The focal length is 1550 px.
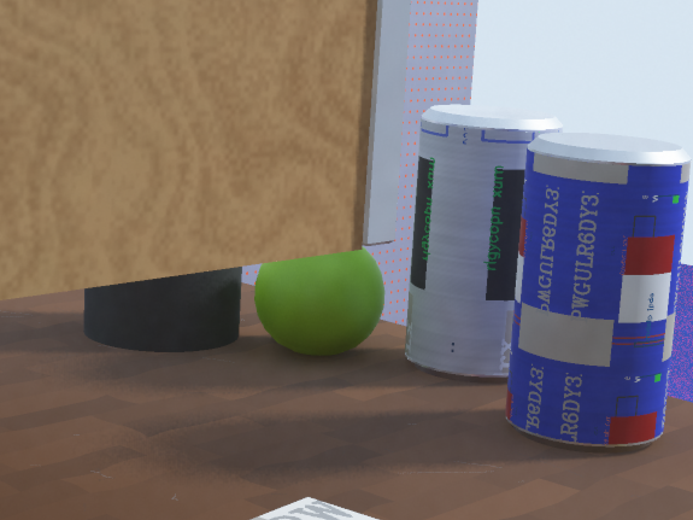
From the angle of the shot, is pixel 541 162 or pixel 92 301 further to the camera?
pixel 92 301

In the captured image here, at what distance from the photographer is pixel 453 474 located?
0.582 metres

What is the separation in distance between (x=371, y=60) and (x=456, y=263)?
268 millimetres

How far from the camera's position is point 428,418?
2.139ft

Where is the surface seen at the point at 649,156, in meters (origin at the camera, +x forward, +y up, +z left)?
(0.595, 0.040, -0.117)

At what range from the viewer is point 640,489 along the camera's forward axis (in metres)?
0.578

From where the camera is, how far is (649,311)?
0.607m

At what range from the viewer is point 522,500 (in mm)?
559

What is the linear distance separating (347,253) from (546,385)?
0.143 meters

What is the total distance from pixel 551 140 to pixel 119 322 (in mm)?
235

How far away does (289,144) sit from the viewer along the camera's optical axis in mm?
423

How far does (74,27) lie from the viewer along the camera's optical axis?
36.5 cm

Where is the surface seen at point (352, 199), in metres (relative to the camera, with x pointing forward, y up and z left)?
(0.446, 0.017, -0.002)

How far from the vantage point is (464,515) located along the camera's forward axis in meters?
0.540

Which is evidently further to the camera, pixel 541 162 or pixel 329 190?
pixel 541 162

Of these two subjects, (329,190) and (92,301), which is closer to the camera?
(329,190)

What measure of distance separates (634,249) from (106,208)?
0.276 m
